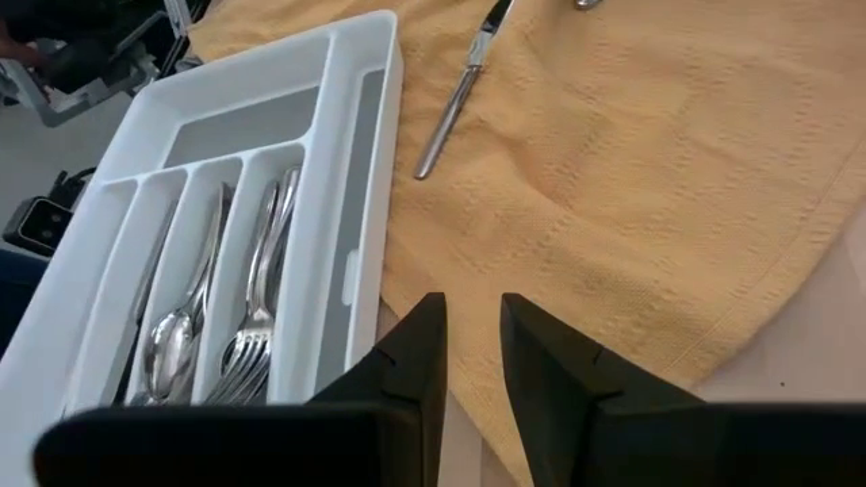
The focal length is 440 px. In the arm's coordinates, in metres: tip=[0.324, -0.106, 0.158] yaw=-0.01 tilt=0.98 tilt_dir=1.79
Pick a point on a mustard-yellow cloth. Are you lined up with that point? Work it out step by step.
Mustard-yellow cloth: at (636, 203)
Going straight down, the gripper lands at: (541, 428)
Offset right in the picture ~ 0.075 m
Offset up in the picture ~ 0.125 m
Picture right, in the arm's axes = (cos(yaw), sin(yaw)) = (cos(-0.01), sin(-0.01)) = (1.000, -0.010)
Picture up, in the arm's axes = (-sin(yaw), cos(yaw)) = (0.010, 1.000)
Move = offset right * picture right + offset up * picture up = 0.075 * (1.000, -0.010) + 0.125 * (0.010, 1.000) = (0.076, 0.124) m
Target = tip + move = (0.324, -0.106) + (0.076, 0.124) = (0.400, 0.018) m
Length of the move = sqrt(0.076**2 + 0.124**2) = 0.145 m
Lined up (within 0.02 m)? 0.145 >= 0.02, so no
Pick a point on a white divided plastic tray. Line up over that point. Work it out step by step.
White divided plastic tray: at (344, 122)
Going straight down, the gripper lands at: (541, 428)
Offset right in the picture ~ -0.133 m
Offset up in the picture ~ 0.251 m
Picture right, in the arm's axes = (cos(yaw), sin(yaw)) = (cos(-0.01), sin(-0.01)) = (1.000, -0.010)
Picture up, in the arm's axes = (-sin(yaw), cos(yaw)) = (0.010, 1.000)
Move = offset right * picture right + offset up * picture up = -0.133 * (1.000, -0.010) + 0.251 * (0.010, 1.000) = (-0.130, 0.252) m
Target = tip + move = (0.324, -0.106) + (-0.130, 0.252) = (0.194, 0.146) m
Length of the move = sqrt((-0.130)**2 + 0.252**2) = 0.284 m
Lined up before moving (within 0.02 m)? 0.284 >= 0.02, so no
